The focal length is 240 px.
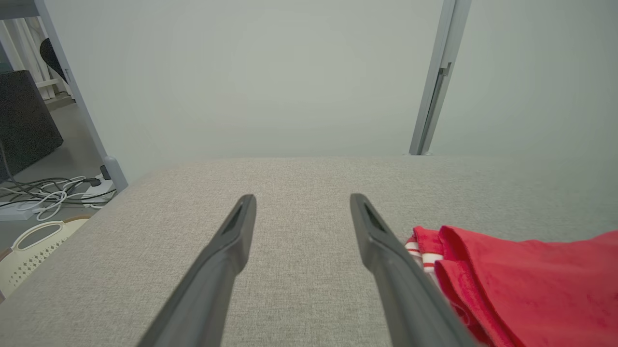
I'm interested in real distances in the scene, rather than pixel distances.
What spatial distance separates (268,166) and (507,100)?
0.734 meters

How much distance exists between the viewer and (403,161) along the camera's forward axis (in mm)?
427

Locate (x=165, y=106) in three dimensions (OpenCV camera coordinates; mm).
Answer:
(-424, -222, 677)

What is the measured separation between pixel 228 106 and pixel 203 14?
0.226 meters

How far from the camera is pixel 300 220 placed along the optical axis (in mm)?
275

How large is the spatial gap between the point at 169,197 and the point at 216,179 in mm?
71

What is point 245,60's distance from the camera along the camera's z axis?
618 millimetres

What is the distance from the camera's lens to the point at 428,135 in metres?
0.736

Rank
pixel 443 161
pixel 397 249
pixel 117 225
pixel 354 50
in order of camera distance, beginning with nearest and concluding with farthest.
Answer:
pixel 397 249 → pixel 117 225 → pixel 443 161 → pixel 354 50

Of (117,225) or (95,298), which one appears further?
(117,225)

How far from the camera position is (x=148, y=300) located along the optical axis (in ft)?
0.646

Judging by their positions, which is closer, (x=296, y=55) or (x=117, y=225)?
(x=117, y=225)

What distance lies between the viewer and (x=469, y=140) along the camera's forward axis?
2.444 ft

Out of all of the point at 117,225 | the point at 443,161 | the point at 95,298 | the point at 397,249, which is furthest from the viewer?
the point at 443,161

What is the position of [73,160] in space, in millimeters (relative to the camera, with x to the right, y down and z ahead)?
(-1218, -110, 1148)

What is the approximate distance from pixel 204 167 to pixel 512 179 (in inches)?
20.11

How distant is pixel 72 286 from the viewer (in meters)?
0.214

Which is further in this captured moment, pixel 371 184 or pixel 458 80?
pixel 458 80

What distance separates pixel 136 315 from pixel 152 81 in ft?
2.200

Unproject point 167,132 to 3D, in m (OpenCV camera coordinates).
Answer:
(-0.444, -0.153, 0.720)

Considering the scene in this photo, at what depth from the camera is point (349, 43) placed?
0.599 m

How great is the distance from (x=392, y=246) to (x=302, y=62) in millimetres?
644

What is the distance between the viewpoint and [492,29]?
584mm
